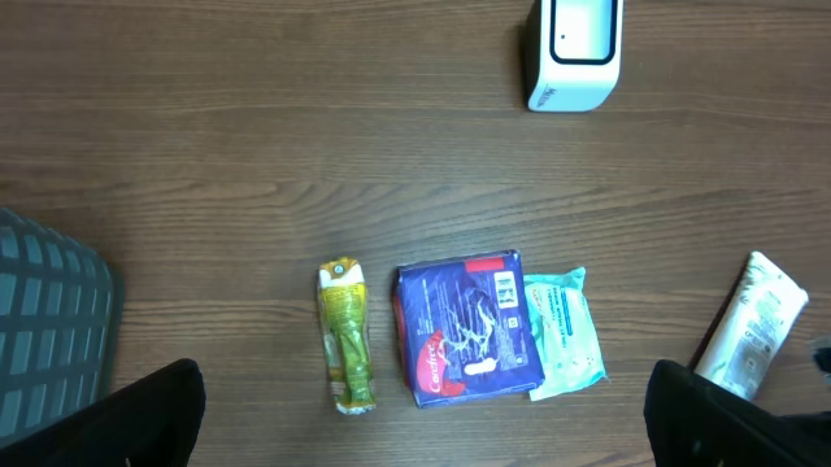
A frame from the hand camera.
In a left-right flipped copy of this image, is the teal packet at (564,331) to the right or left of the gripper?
left

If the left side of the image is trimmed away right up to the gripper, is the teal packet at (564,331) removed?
no

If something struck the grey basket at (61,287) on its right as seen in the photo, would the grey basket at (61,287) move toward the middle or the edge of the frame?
the edge

